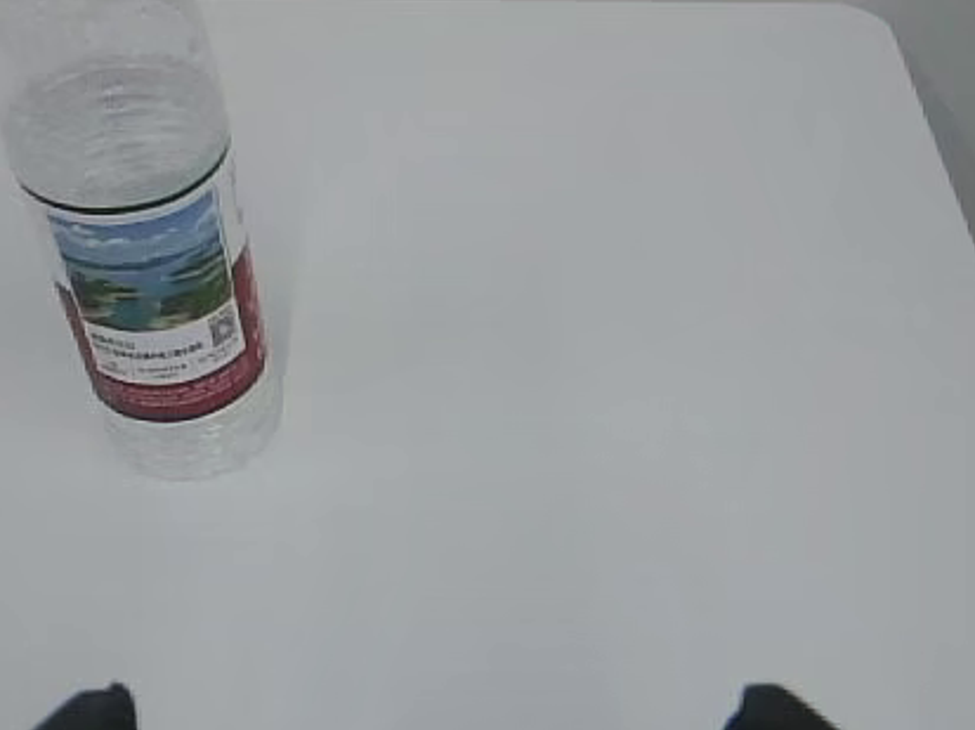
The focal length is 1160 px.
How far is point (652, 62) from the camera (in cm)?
58.0
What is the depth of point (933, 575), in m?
0.40
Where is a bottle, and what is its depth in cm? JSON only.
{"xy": [97, 48], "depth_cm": 30.5}
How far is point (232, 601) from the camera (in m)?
0.39
